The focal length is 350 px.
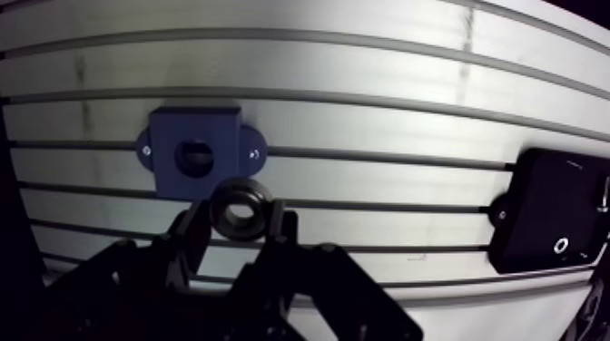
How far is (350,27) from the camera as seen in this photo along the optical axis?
257 mm

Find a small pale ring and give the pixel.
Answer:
[560, 246]

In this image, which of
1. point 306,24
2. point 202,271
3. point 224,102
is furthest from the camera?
point 202,271

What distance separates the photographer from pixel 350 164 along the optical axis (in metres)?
0.306

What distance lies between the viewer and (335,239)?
1.113 ft

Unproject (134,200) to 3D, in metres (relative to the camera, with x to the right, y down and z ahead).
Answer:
(-0.166, 0.021, 0.318)

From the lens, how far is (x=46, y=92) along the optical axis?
0.886 feet

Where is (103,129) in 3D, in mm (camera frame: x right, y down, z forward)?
(-186, -48, 286)

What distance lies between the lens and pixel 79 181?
1.010 feet

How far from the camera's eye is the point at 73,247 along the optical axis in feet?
1.123

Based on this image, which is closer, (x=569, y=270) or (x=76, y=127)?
(x=76, y=127)

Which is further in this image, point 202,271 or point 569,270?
point 569,270

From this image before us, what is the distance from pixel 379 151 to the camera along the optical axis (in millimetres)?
301

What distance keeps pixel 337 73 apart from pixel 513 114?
0.182 metres

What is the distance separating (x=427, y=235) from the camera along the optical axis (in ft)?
1.117

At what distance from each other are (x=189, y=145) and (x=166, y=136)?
22mm

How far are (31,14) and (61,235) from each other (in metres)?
0.250

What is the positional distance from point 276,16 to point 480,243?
1.026ft
